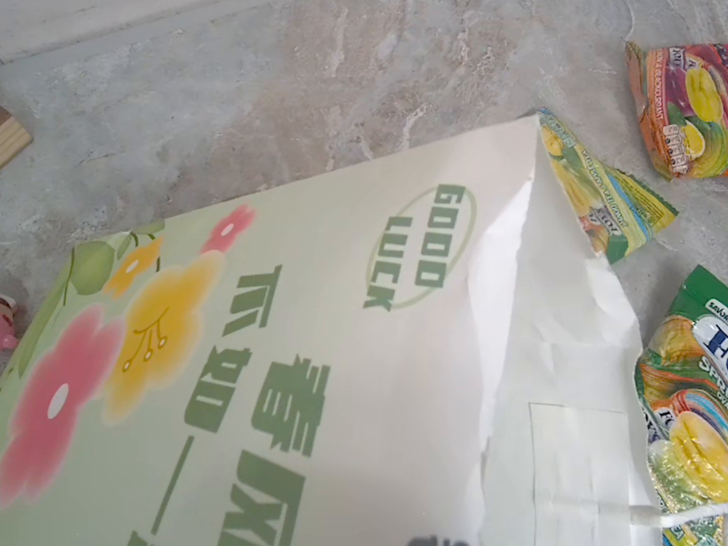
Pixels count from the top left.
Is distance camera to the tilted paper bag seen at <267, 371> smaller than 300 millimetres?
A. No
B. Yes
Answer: B
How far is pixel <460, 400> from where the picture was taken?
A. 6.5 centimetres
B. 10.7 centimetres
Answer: B
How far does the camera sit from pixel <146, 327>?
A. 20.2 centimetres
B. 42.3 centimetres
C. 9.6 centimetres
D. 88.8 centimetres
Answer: A
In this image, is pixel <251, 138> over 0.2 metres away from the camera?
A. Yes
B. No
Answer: A
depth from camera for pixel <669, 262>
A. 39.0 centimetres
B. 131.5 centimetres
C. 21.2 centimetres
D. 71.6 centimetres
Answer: A
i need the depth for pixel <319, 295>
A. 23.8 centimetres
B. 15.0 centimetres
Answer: B
